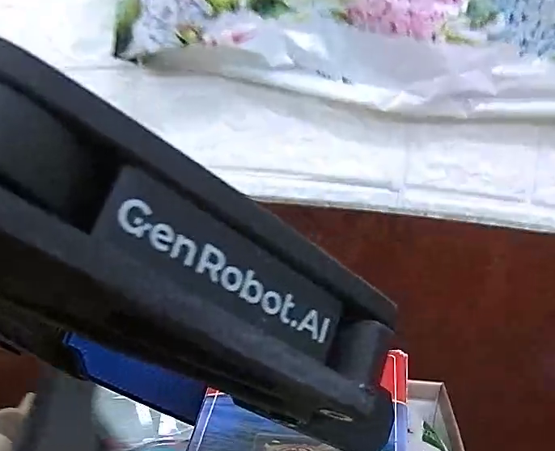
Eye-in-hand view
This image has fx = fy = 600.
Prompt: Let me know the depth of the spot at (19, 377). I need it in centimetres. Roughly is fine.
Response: I'd estimate 46 cm.

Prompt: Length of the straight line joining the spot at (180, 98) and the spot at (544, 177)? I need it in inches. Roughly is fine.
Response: Looks like 11 in.

